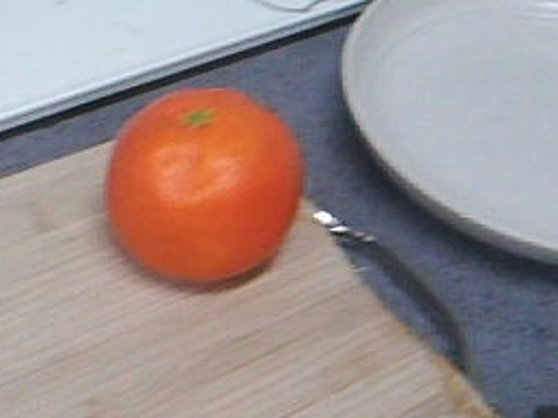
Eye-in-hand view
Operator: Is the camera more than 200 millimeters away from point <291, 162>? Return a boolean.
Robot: True
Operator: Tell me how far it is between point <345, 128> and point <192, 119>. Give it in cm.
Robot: They're about 12.7 centimeters apart.
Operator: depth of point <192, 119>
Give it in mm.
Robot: The camera is 364 millimeters from point <192, 119>.
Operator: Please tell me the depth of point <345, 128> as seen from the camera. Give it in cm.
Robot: It's roughly 47.7 centimeters from the lens.
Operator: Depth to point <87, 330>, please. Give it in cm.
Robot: Around 36.3 centimeters.
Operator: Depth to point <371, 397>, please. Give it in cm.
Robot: The depth is 35.6 centimeters.
